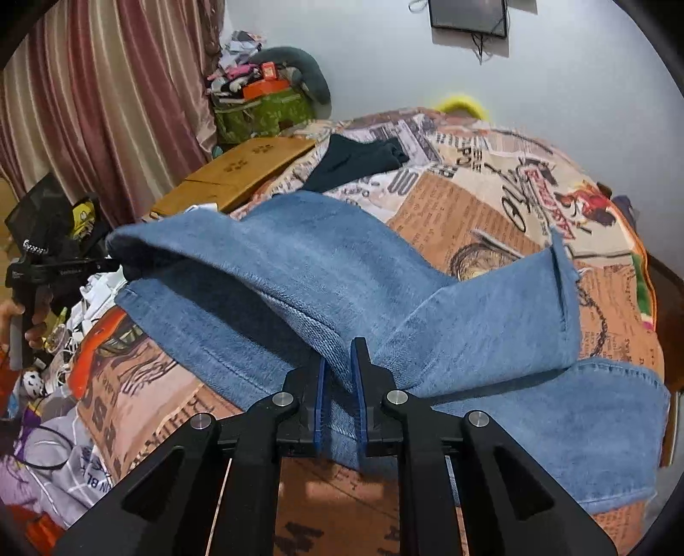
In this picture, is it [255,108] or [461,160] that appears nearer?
[461,160]

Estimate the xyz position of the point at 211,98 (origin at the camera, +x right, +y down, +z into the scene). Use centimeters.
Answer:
(-84.3, -128.1, 134.9)

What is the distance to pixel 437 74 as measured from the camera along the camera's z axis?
1024mm

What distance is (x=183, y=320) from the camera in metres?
0.164

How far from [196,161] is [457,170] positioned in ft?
5.415

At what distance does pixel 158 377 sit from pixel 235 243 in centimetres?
11.0

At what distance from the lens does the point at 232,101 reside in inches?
50.30

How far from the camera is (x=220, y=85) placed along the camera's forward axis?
1.250 meters

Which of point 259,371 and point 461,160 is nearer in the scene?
point 259,371

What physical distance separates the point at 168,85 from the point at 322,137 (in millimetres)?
1245

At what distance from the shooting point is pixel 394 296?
0.192m

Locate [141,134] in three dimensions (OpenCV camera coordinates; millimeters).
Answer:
(-1138, -884, 1060)

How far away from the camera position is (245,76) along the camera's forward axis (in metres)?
1.182

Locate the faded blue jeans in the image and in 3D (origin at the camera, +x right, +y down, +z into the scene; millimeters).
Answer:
[334,274], at (0, -7, 202)

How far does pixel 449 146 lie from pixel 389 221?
447 millimetres

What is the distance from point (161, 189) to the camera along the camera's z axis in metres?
1.304

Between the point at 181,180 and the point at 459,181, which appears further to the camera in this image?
the point at 181,180

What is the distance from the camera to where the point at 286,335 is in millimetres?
147
